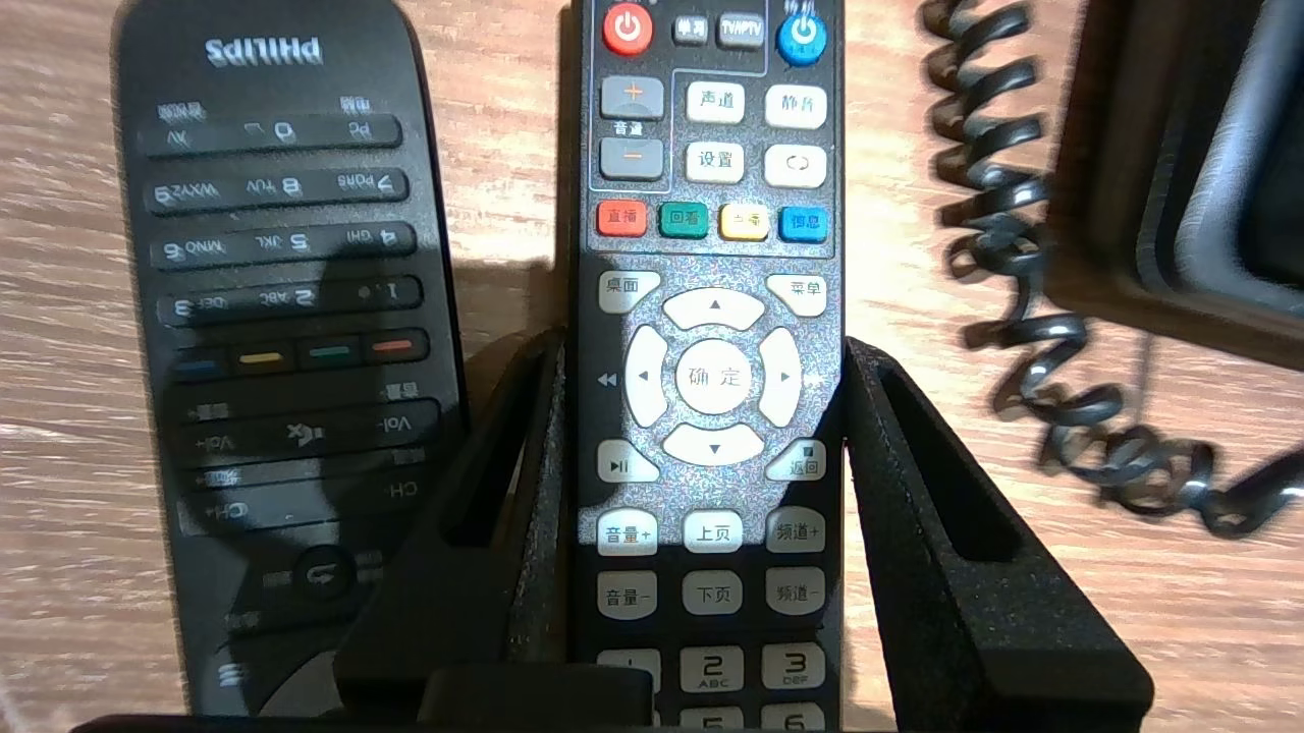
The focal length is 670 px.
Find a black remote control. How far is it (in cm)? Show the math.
Location: (269, 88)
Opposite edges: (147, 366), (455, 328)
Span in the image = √((455 - 147)² + (366 - 328)²) = 310 px
Actual span ≈ 4.7 cm
Distance from the camera = focal length · actual span / span in the image = 670 · 4.7 / 310 = 10.2 cm
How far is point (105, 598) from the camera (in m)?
0.116
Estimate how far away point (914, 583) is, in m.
0.069
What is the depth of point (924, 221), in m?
0.137
